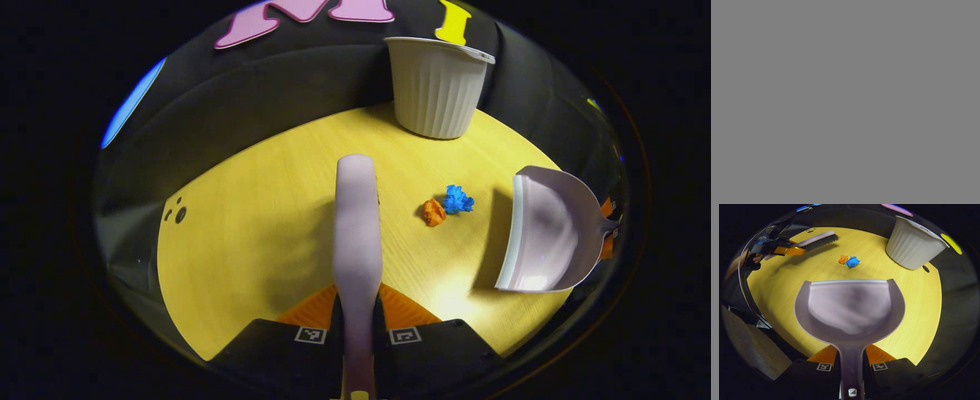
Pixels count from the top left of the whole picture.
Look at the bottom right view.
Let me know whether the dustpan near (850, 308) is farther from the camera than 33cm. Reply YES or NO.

NO

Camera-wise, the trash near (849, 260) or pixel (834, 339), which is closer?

That's pixel (834, 339).

